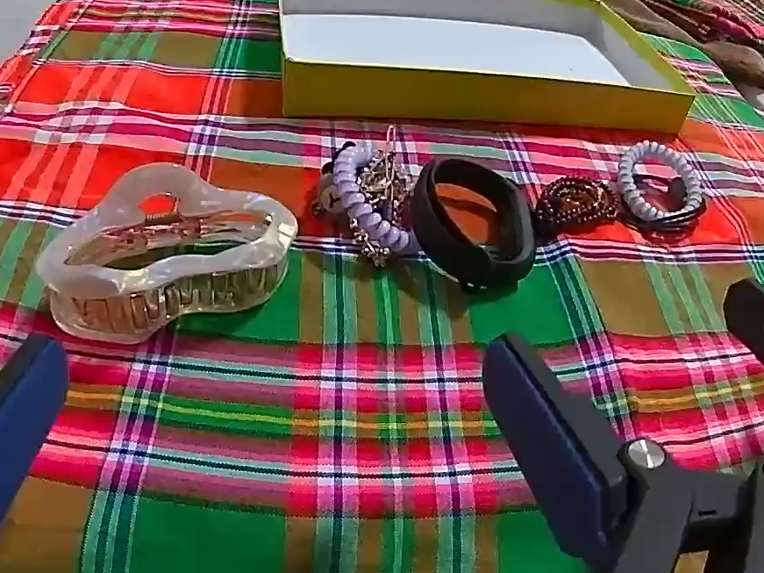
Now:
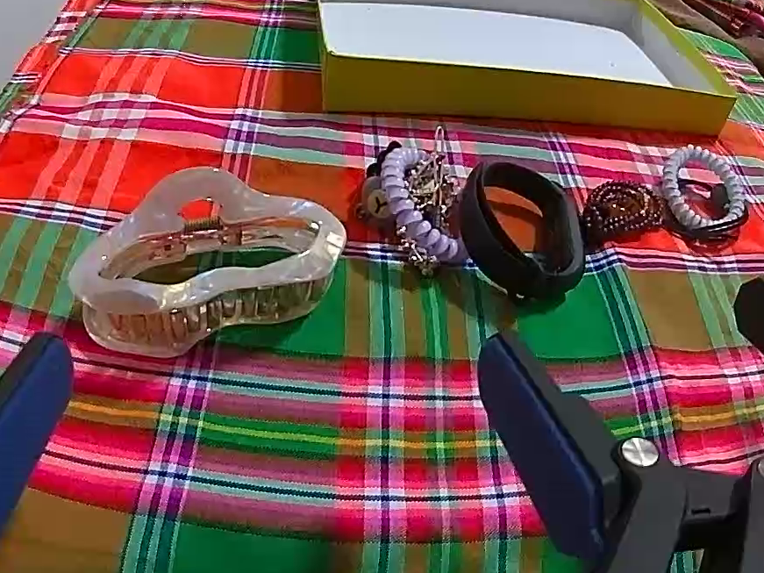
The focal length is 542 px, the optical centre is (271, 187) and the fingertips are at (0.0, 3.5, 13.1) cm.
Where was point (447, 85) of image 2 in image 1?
[405, 89]
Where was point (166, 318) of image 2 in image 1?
[126, 303]
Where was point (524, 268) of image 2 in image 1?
[474, 259]
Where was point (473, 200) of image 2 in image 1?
[424, 195]
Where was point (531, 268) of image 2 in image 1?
[482, 258]
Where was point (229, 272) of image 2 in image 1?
[185, 259]
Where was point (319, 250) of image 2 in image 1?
[271, 238]
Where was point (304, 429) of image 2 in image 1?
[260, 410]
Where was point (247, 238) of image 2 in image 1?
[205, 231]
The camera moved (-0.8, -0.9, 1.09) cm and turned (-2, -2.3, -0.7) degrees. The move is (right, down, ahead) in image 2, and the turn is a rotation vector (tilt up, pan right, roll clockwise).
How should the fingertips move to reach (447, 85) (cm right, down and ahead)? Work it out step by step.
Same point in image 1: (405, 89)
Lens distortion: too large to triangulate
Depth by eye ≈ 25.9 cm
Right of the camera ≈ 8.8 cm
Down from the camera ≈ -5.1 cm
Offset = (right, down, depth) − fingertips = (8.8, -5.1, 25.9) − (0.0, 3.5, 13.1) = (8.8, -8.6, 12.8) cm
Would the fingertips close on that exact spot? no
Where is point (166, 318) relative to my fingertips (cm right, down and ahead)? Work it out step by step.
Same point in image 1: (126, 303)
Lens distortion: small
Without the rotation = (126, 303) rotated by (2, 2.3, 0.7) degrees = (149, 281)
Shift in y = 281 − 318 = -37 px
Pixels from centre = 281 − 187 = 94 px
Depth = (focal length × move down − pixels from centre × move ahead) ÷ shift = (542 × (-0.9) − 94 × 1.09) ÷ (-37) = (-487.8 − 102.46) ÷ (-37) = -590.26 ÷ (-37) = 16.0 cm
Right of the camera ≈ -3.2 cm
Down from the camera ≈ 4.0 cm
Offset = (right, down, depth) − fingertips = (-3.2, 4.0, 16.0) − (0.0, 3.5, 13.1) = (-3.2, 0.5, 2.9) cm
Would the fingertips close on that exact spot? no
